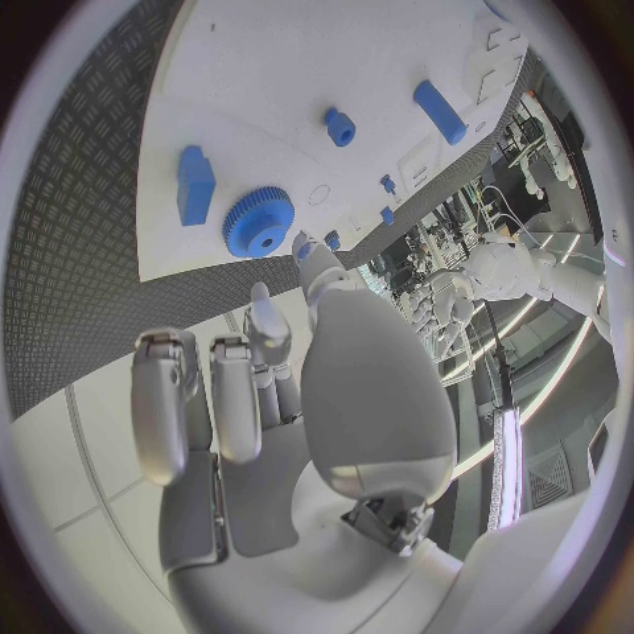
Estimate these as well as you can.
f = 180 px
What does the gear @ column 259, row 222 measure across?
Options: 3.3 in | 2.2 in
2.2 in
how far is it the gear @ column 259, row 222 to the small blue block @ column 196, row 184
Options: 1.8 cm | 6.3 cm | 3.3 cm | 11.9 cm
6.3 cm
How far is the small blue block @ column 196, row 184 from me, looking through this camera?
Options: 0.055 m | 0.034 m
0.055 m
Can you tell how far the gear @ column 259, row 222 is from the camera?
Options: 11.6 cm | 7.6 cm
11.6 cm
